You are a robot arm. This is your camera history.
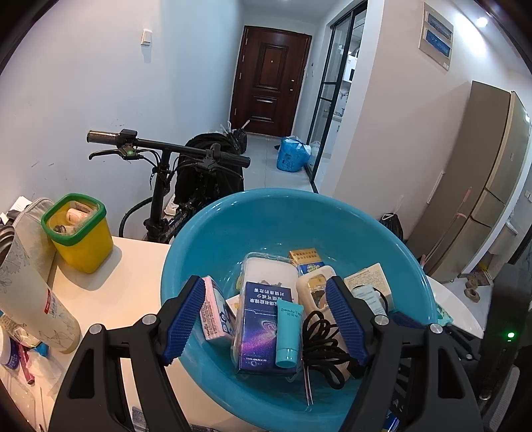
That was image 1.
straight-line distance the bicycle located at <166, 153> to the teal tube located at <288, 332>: 20.5 in.
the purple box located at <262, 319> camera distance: 7.0 in.
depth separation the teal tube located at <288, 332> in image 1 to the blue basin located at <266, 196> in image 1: 6.4 in.
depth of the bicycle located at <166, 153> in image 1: 19.1 in.
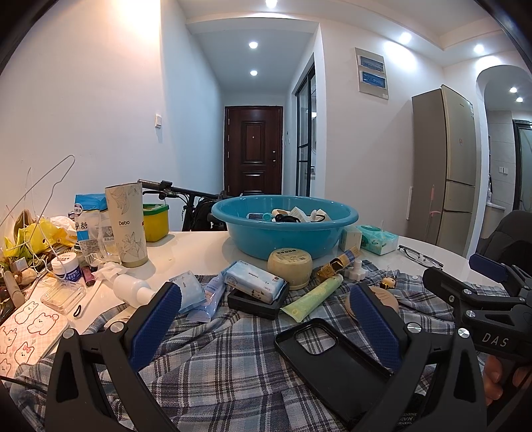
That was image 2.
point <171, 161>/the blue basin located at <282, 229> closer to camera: The blue basin located at <282, 229>.
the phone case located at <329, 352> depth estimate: 7.2 in.
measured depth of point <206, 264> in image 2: 15.5 in.
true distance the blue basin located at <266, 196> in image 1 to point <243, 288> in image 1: 6.4 in.
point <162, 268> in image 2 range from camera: 14.2 in.
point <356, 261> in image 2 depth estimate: 13.2 in.
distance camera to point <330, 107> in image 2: 55.6 in.
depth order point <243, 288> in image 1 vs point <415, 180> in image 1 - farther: Point <415, 180> in image 1.
